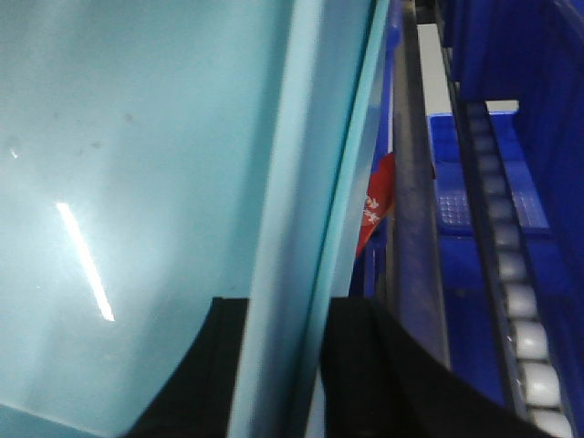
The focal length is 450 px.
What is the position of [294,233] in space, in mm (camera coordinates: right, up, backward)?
(1, -7, -101)

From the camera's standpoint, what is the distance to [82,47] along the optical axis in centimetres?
21.5

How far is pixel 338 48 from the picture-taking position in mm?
112

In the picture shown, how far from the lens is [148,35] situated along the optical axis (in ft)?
0.71

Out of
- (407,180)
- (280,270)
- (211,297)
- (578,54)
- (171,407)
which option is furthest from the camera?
(407,180)

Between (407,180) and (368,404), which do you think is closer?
(368,404)

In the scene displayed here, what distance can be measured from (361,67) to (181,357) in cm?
15.3

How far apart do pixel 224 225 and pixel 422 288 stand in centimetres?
20.5

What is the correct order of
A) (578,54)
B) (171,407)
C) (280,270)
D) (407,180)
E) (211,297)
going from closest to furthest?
(171,407) → (280,270) → (211,297) → (578,54) → (407,180)

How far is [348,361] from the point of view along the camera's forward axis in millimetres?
89

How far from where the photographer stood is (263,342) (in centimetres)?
9.2

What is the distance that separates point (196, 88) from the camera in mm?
213

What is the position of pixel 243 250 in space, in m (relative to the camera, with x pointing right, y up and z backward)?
(-0.022, -0.022, -0.208)

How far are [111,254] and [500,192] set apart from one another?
0.40 metres

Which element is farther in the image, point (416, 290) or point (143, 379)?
point (416, 290)

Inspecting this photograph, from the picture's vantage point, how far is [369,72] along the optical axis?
13.1cm

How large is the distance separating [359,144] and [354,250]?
0.117 feet

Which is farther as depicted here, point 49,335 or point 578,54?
point 578,54

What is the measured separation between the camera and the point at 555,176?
1.397 feet

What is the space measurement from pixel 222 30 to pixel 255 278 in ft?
0.51

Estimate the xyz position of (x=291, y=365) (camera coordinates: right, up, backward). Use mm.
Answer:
(0, -37, -102)

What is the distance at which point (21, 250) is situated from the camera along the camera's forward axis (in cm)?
21.7

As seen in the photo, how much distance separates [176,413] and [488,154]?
0.52 m
